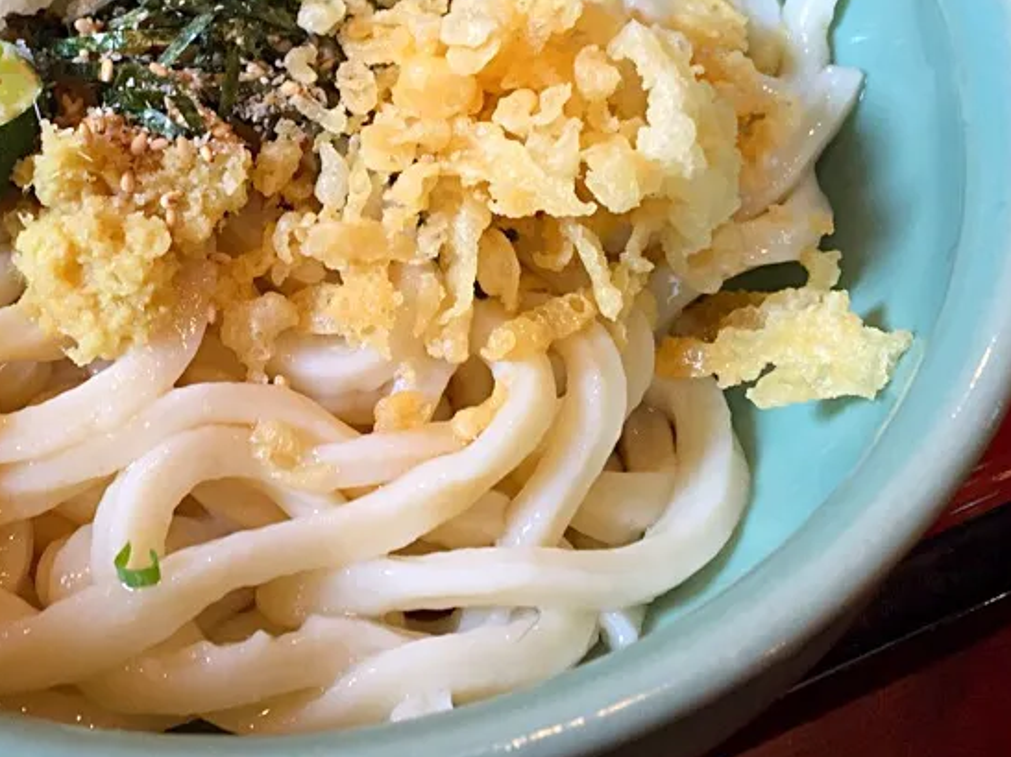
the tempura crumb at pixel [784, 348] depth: 297 mm
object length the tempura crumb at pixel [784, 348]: 31 mm
